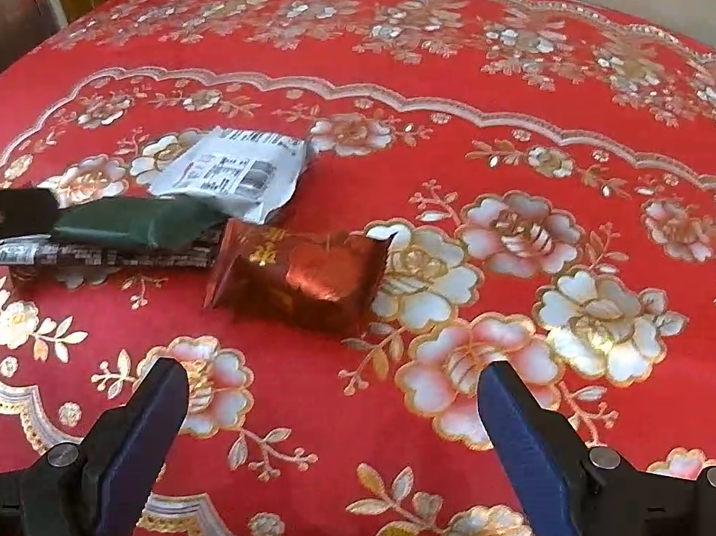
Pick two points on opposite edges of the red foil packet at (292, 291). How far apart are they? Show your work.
Physical span ~ 3.5 cm
Edges: (286, 322), (305, 234)
Span in the image = sqrt((305 - 286)**2 + (322 - 234)**2) = 90 px
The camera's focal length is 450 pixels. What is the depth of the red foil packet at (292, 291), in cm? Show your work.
Distance from the camera = focal length * physical span / span in the image = 450 * 3.5 / 90 = 17.5 cm
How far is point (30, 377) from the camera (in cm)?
16.8
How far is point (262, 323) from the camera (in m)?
0.180
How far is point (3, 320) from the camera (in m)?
0.189
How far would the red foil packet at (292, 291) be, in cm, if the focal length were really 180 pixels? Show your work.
Distance from the camera = focal length * physical span / span in the image = 180 * 3.5 / 90 = 7.0 cm
